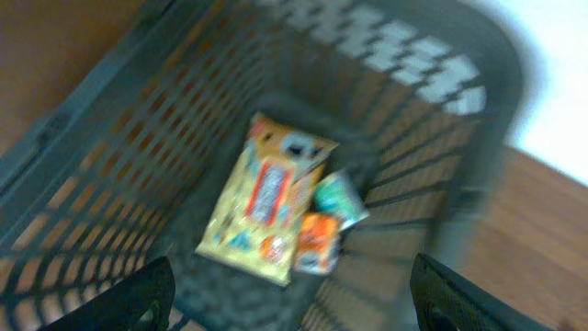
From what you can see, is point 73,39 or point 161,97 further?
point 73,39

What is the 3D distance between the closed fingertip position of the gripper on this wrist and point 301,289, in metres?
0.349

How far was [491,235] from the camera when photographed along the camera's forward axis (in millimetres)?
479

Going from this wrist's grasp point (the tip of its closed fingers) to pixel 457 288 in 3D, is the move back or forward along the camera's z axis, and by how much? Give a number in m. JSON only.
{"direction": "back", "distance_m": 0.025}

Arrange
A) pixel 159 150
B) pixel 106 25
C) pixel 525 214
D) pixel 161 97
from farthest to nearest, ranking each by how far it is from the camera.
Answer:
1. pixel 525 214
2. pixel 106 25
3. pixel 159 150
4. pixel 161 97

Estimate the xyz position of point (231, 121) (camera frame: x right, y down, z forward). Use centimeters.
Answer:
(-9.4, -6.7, 45.0)

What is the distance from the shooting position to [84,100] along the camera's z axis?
22.4 cm

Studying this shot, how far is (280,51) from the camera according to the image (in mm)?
404

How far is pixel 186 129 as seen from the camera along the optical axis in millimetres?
353

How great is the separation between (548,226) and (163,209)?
1.973 feet

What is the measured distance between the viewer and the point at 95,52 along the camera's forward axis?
0.389m

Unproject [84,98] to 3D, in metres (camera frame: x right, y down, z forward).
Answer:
(-0.160, -0.051, 0.225)

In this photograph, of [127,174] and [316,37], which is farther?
[316,37]

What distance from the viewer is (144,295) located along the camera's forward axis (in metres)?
0.077

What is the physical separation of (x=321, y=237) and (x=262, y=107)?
22.5cm

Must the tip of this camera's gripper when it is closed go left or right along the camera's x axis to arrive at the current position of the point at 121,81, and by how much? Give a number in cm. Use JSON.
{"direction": "left", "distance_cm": 13.9}

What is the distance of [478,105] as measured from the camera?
0.257 metres

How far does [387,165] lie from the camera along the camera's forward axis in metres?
0.424

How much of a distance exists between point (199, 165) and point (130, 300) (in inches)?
14.49

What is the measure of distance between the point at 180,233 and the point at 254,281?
0.126 metres

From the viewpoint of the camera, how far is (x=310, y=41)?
366 mm

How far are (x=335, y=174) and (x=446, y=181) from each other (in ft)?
0.597

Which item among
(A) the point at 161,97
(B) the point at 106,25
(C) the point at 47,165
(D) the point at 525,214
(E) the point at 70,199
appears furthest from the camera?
(D) the point at 525,214

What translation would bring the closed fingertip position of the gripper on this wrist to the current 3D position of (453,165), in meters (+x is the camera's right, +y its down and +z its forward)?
(0.135, -0.034, 0.155)

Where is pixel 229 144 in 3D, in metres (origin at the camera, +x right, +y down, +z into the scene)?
(-0.100, -0.033, 0.460)

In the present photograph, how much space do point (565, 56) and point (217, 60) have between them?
0.425 m

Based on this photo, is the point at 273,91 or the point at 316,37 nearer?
the point at 316,37
